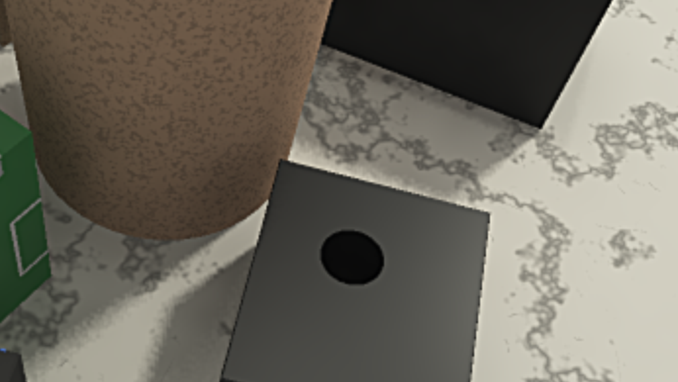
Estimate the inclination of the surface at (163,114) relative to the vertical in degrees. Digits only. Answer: 2
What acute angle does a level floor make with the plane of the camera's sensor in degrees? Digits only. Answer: 38
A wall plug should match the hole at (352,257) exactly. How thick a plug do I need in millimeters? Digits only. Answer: 20
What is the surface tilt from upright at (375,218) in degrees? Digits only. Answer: 90
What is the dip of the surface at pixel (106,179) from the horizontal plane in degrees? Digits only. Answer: 88
